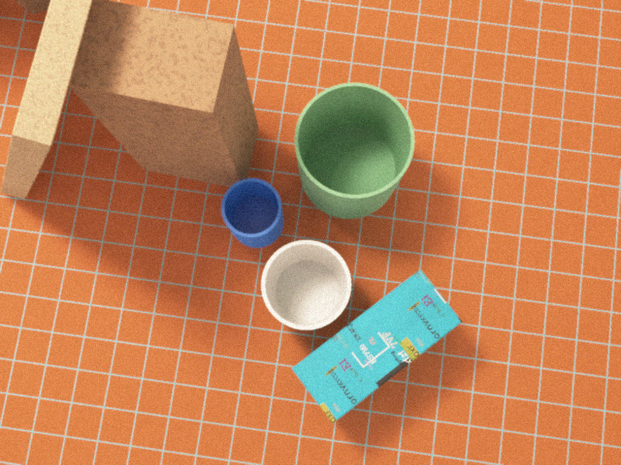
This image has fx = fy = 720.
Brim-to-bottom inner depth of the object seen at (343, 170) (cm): 7 centimeters
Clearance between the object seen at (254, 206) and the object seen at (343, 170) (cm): 2 centimeters
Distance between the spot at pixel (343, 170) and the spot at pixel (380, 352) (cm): 13 centimeters
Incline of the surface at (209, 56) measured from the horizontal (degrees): 0°
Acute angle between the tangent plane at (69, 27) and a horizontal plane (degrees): 25°
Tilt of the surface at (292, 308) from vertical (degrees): 90°
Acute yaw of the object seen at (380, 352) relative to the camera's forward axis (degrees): 54°
